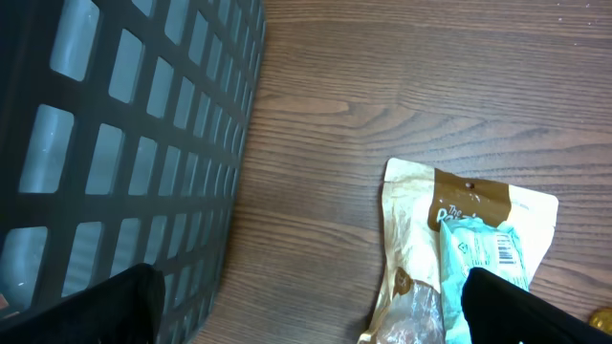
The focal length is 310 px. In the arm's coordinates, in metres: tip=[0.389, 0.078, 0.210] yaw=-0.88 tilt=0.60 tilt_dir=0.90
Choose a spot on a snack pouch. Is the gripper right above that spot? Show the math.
Snack pouch: pixel (430, 197)
Going straight down, the gripper lands at: (336, 234)
Gap right in the picture ≈ 0.084 m
Gap up in the picture ≈ 0.036 m
Picture right, in the arm's axes = (cos(yaw), sin(yaw)) = (cos(-0.88), sin(-0.88)) = (0.637, -0.771)
Picture up, in the arm's axes = (-sin(yaw), cos(yaw)) = (0.771, 0.637)
Move = gap right * picture right + gap up * picture up = 0.084 * (0.637, -0.771) + 0.036 * (0.771, 0.637) = (0.081, -0.042) m
New position = tip + move = (0.389, 0.078) + (0.081, -0.042) = (0.470, 0.036) m
Length of the move = sqrt(0.081^2 + (-0.042)^2) = 0.091 m
Lined up (within 0.02 m)? 0.091 >= 0.02, so no
